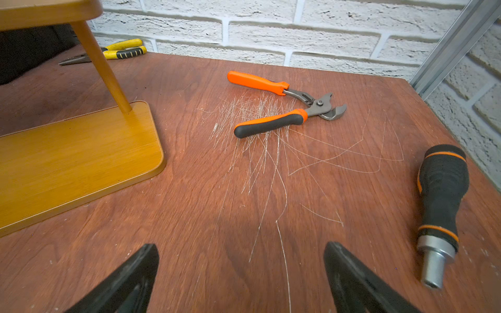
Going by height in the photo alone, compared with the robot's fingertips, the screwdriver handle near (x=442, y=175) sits higher.
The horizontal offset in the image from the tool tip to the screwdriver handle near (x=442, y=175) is 20.6 cm right.
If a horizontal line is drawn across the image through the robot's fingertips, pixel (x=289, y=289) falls below it.
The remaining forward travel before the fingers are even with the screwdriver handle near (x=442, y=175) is 9.1 cm.
